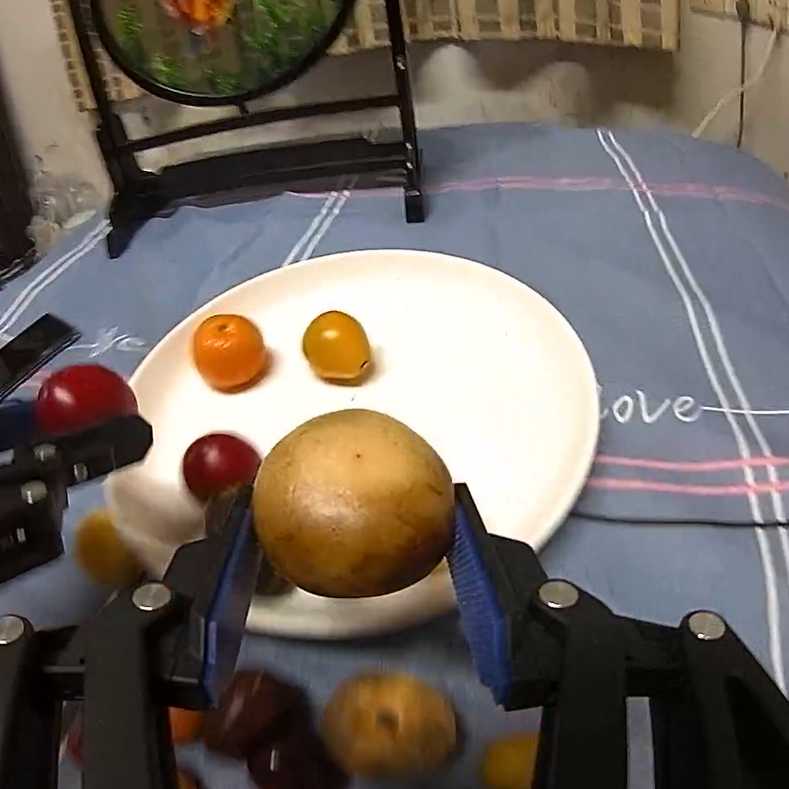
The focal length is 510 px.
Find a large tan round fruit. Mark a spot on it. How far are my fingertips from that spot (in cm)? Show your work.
Where the fingertips would meet: at (361, 509), depth: about 12.9 cm
Large tan round fruit: at (352, 495), depth: about 9.7 cm
Forward = object depth - fingertip depth = 9.7 - 12.9 = -3.2 cm
Right of the fingertips: about -0.2 cm
Down from the fingertips: about -1.2 cm
Distance = sqrt(forward^2 + right^2 + down^2) = sqrt((-3.2)^2 + (-0.2)^2 + (-1.2)^2) = 3.4 cm
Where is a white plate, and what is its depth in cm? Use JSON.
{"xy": [477, 364], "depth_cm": 28.5}
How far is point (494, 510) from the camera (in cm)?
21.5
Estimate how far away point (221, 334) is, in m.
0.288
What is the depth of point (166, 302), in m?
0.408
